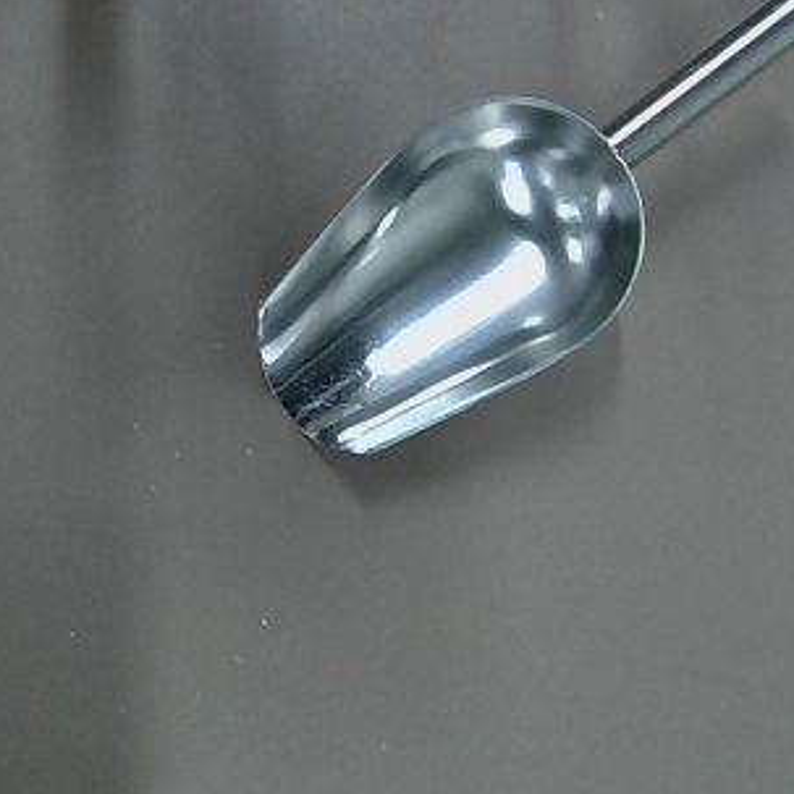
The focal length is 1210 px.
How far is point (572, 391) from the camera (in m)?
0.45
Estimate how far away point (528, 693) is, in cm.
43.1
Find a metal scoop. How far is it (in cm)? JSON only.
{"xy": [486, 252], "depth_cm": 43.7}
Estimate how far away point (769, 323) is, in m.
0.45
